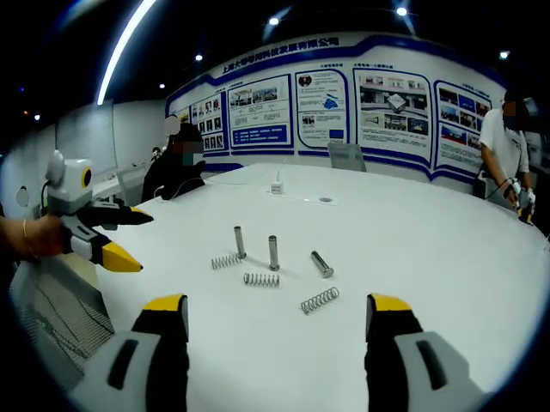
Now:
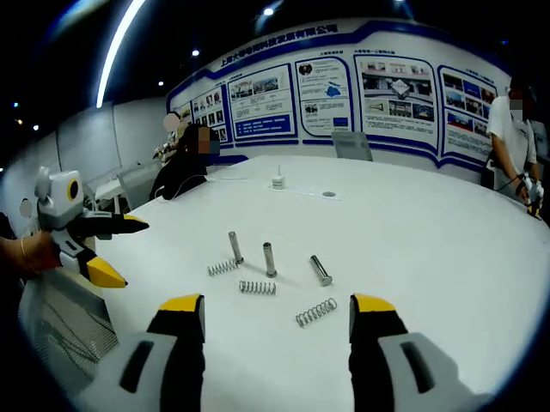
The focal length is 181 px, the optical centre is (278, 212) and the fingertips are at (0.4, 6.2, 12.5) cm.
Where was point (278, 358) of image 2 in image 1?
[284, 344]
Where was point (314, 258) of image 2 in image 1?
[315, 254]
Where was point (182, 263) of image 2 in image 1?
[185, 258]
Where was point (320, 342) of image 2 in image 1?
[325, 327]
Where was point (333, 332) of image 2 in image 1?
[336, 319]
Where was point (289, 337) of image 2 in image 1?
[293, 324]
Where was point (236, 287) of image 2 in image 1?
[240, 280]
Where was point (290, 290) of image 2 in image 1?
[293, 282]
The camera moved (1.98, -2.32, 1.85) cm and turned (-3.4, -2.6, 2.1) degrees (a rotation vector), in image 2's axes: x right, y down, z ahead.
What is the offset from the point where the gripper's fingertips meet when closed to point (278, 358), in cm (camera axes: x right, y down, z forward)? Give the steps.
Match in image 1: (284, 344)
Lens distortion: too large to triangulate
Depth by eye ≈ 14.7 cm
Right of the camera ≈ 0.1 cm
Down from the camera ≈ 15.7 cm
From the fingertips = (right, down, depth) - fingertips = (0.1, 15.7, 14.7) - (0.4, 6.2, 12.5) = (-0.3, 9.5, 2.2) cm
Between the fingers? no
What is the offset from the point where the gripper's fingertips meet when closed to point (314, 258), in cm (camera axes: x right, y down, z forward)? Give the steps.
Match in image 1: (315, 254)
Lens distortion: too large to triangulate
Depth by eye ≈ 27.5 cm
Right of the camera ≈ 5.7 cm
Down from the camera ≈ 7.3 cm
From the fingertips = (right, down, depth) - fingertips = (5.7, 7.3, 27.5) - (0.4, 6.2, 12.5) = (5.3, 1.1, 15.0) cm
Between the fingers? no
